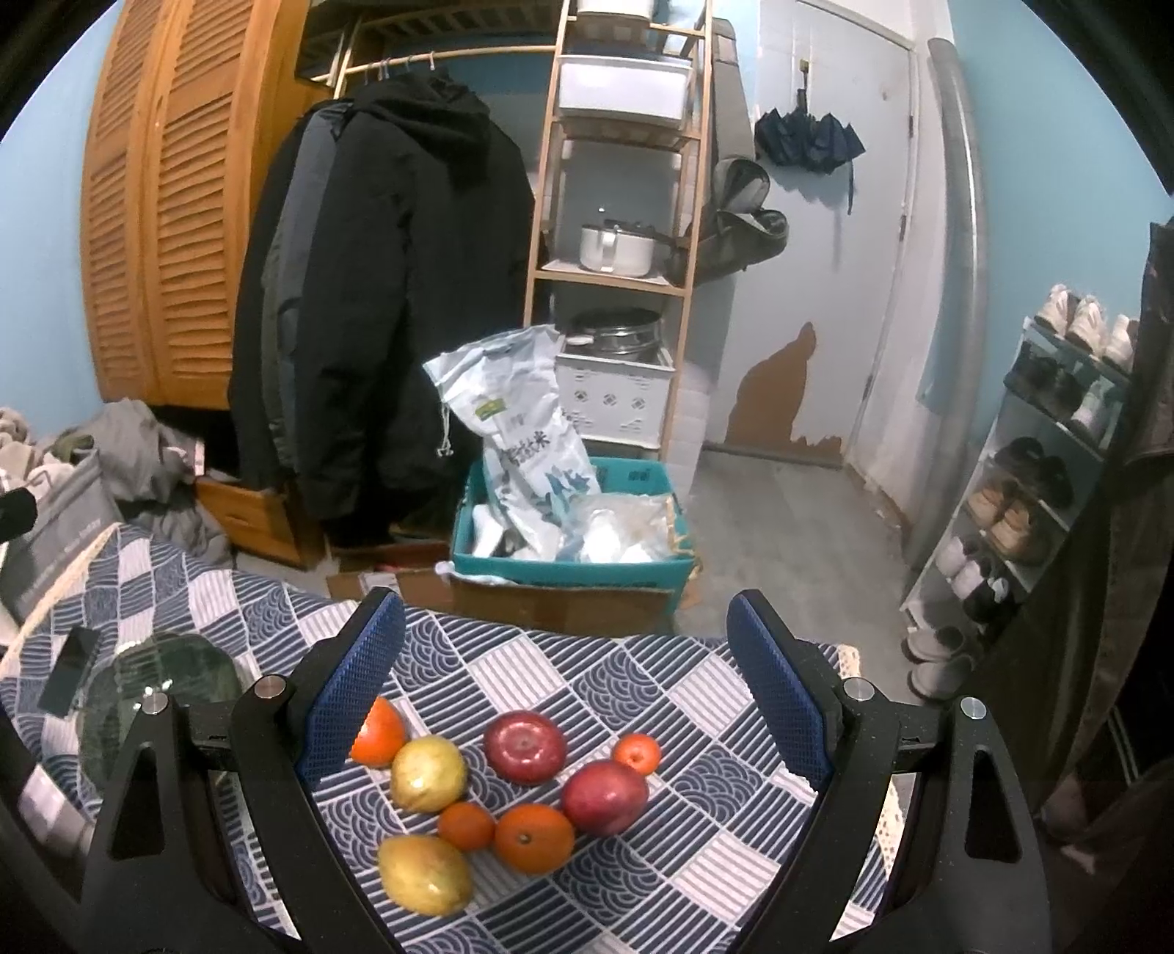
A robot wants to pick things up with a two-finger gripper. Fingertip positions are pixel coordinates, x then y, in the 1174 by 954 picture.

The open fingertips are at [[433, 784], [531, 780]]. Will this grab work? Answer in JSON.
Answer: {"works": false, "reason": "finger_hits_object"}

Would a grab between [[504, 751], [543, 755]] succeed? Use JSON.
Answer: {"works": false, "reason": "too_narrow"}

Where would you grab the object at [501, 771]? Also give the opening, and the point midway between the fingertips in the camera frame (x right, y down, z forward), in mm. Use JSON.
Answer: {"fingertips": [[473, 748], [575, 756]], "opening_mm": 90, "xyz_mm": [-38, 244, 343]}

